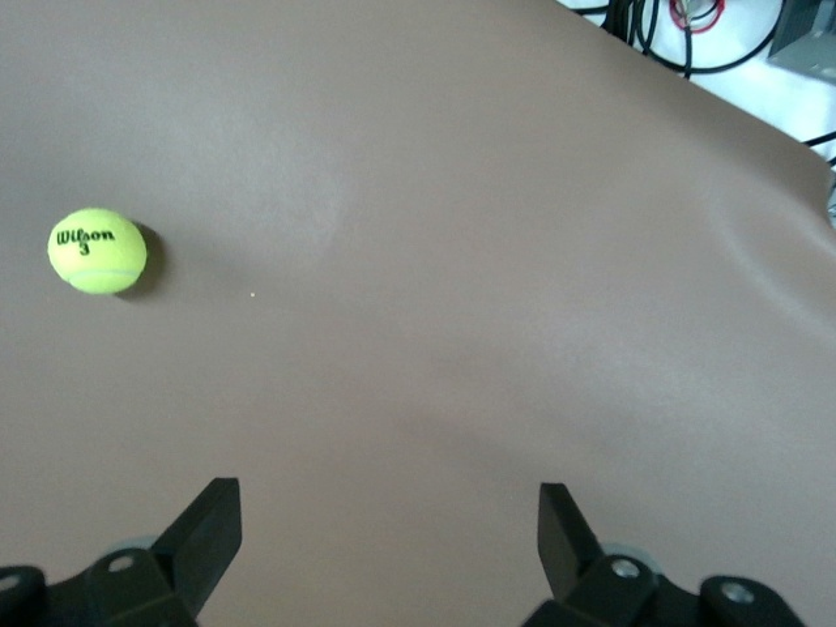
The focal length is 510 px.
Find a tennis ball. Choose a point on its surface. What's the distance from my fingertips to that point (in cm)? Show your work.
Where the fingertips would meet: at (390, 510), depth ≈ 16.4 cm
Tennis ball: at (97, 250), depth ≈ 38.9 cm
Ahead = object depth − fingertip depth = 38.9 − 16.4 = 22.5 cm
Right of the fingertips ≈ -24.1 cm
Down from the fingertips ≈ -11.6 cm
Distance = √(ahead² + right² + down²) = √(22.5² + (-24.1)² + (-11.6)²) = 35.0 cm
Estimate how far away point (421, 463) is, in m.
0.473
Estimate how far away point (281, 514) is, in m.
0.473
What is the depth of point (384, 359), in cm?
46.4
